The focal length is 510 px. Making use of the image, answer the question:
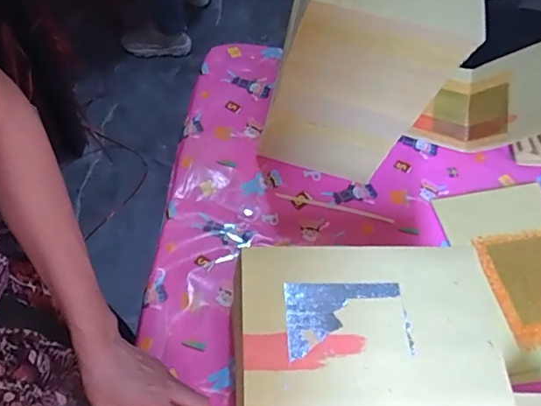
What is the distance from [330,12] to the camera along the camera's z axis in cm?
47.9

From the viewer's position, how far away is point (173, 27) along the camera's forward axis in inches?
65.52

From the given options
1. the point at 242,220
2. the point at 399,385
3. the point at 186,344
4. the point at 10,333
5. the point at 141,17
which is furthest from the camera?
the point at 141,17

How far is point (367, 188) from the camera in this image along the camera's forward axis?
706mm

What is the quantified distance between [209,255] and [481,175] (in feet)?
1.301

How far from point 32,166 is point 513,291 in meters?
0.570

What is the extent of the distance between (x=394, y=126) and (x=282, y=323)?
272mm

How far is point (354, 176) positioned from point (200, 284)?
254 millimetres

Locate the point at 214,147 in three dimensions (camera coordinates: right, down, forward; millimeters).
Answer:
(-80, -79, 714)

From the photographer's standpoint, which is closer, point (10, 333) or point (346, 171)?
point (10, 333)

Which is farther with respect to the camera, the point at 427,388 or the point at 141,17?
the point at 141,17

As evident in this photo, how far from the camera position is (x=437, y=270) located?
493 millimetres

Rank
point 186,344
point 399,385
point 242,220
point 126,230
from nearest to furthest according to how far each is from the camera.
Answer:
point 399,385, point 186,344, point 242,220, point 126,230

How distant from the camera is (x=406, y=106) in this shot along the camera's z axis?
56.6 cm

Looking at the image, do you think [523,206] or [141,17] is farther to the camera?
[141,17]

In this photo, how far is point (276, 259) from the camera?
484mm

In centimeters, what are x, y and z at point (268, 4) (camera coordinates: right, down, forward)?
(-1.2, -78.8, 201.1)

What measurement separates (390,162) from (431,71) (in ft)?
0.742

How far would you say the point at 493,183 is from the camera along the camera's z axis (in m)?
0.728

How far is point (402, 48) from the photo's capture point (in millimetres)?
497

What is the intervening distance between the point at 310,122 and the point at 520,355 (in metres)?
0.368

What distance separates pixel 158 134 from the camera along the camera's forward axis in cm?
159.6

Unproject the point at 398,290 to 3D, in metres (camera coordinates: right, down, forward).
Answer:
(0.117, 0.081, 0.483)
